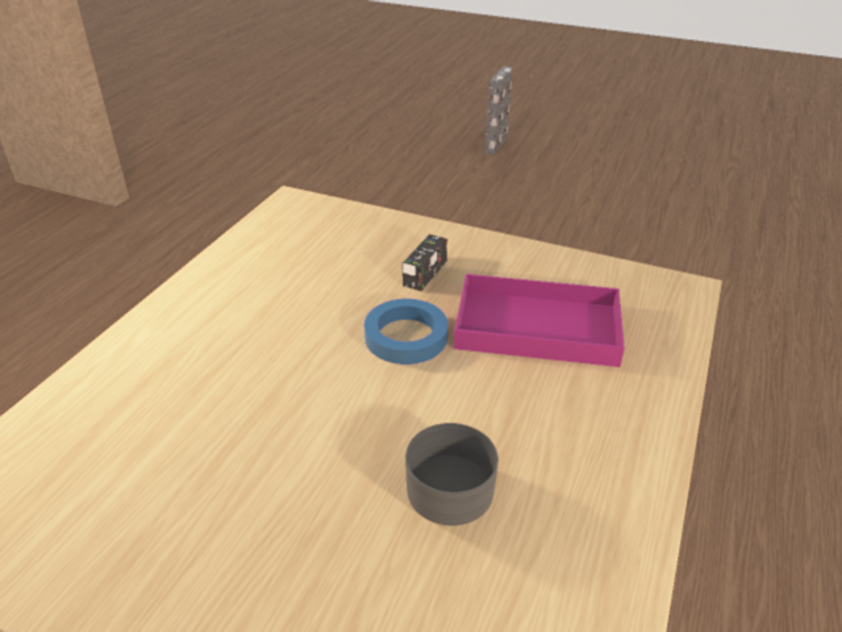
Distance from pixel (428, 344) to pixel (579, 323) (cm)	22 centimetres
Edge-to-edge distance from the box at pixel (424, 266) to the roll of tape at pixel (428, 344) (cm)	5 centimetres
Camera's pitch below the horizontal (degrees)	38°
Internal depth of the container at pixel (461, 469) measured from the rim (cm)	5 centimetres
